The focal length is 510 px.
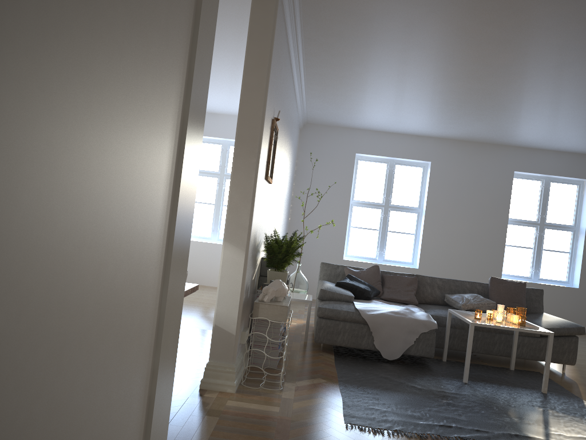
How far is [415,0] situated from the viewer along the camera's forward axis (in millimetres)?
3561

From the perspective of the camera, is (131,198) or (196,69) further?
(196,69)

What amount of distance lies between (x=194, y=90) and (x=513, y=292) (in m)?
5.34

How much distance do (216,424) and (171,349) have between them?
179 cm

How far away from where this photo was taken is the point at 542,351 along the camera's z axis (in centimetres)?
494

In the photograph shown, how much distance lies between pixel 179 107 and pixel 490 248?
7795mm

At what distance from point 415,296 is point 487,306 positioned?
75 centimetres

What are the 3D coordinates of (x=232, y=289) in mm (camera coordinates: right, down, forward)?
(-397, 397, 3307)

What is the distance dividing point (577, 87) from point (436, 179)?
3203 millimetres

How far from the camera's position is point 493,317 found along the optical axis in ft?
14.5

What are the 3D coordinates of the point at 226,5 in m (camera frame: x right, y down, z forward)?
(-0.53, -1.76, 4.02)

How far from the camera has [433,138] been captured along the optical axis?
8076 millimetres

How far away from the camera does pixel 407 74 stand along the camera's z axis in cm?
516

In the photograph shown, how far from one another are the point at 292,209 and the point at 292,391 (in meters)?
4.94

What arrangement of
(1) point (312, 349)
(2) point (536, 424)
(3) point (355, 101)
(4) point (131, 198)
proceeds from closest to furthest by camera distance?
(4) point (131, 198)
(2) point (536, 424)
(1) point (312, 349)
(3) point (355, 101)

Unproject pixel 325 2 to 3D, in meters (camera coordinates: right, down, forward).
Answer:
(0.24, -1.67, 3.76)

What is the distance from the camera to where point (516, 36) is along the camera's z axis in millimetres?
3953

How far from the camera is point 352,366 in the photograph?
426 centimetres

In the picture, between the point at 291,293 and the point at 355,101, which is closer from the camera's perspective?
the point at 291,293

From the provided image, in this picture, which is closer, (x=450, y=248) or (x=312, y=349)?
(x=312, y=349)

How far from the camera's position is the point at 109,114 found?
688 mm

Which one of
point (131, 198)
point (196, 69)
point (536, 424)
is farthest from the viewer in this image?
point (536, 424)

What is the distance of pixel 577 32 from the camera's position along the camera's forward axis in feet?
12.3
